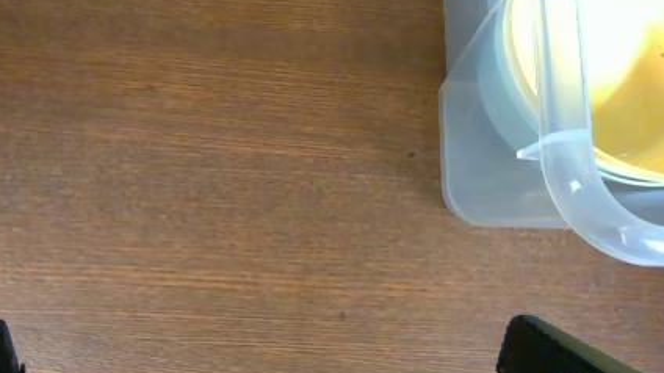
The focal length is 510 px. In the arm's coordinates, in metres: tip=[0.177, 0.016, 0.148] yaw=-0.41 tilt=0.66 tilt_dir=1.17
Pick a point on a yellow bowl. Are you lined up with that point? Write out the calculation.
Yellow bowl: pixel (647, 39)
Where the gripper would land, going straight down: (263, 298)
Gap right in the image: about 0.188 m
Gap up in the image: about 0.127 m
Image right, in the arm's axes = (cos(yaw), sin(yaw)) = (cos(-0.41), sin(-0.41)) = (0.917, -0.399)
Image up, in the arm's axes = (-sin(yaw), cos(yaw)) = (0.399, 0.917)
Move = gap right * image right + gap up * image up = 0.188 * (0.917, -0.399) + 0.127 * (0.399, 0.917) = (0.223, 0.041) m
Target = tip + move = (0.177, 0.016) + (0.223, 0.041) = (0.400, 0.057) m
Distance to move = sqrt(0.223^2 + 0.041^2) = 0.227 m
Lined up (within 0.02 m)? 0.227 >= 0.02, so no
